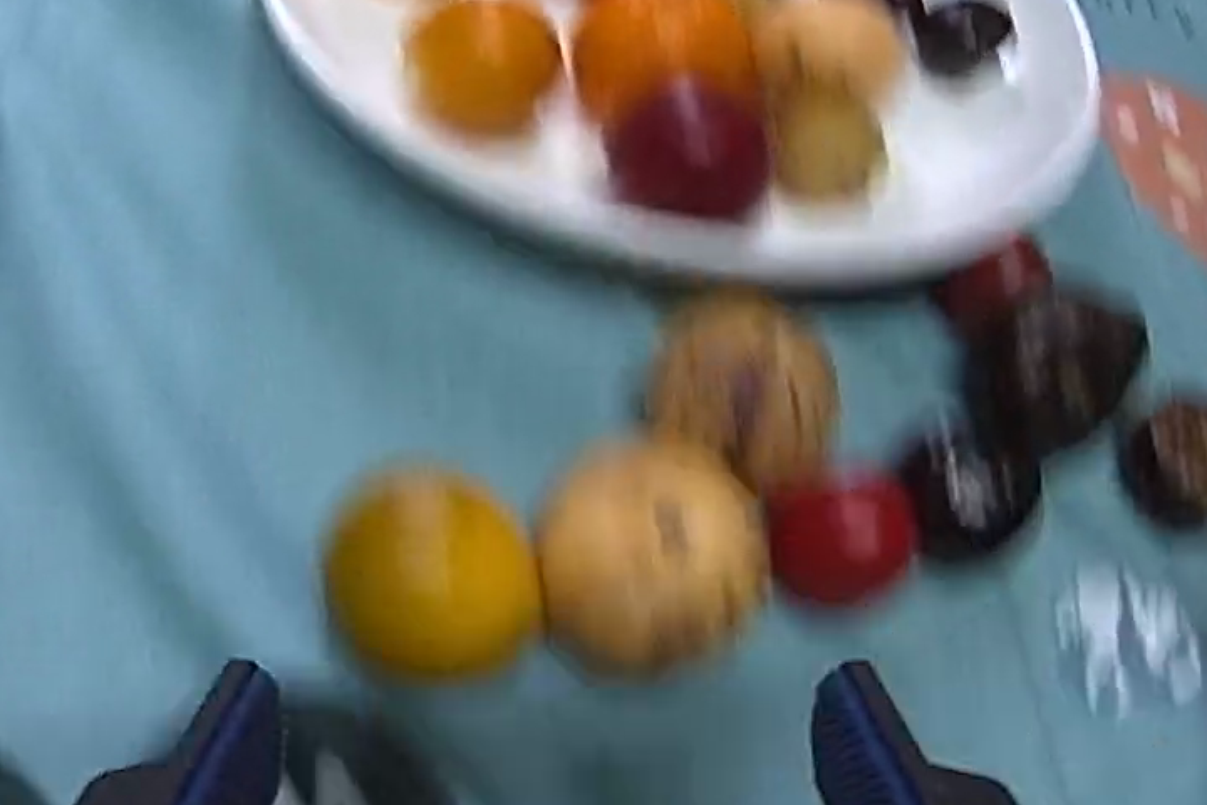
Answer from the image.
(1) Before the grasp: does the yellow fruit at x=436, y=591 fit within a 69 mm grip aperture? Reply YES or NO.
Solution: YES.
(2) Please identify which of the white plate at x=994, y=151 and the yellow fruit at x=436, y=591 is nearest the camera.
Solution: The yellow fruit.
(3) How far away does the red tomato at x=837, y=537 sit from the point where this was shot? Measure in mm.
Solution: 196 mm.
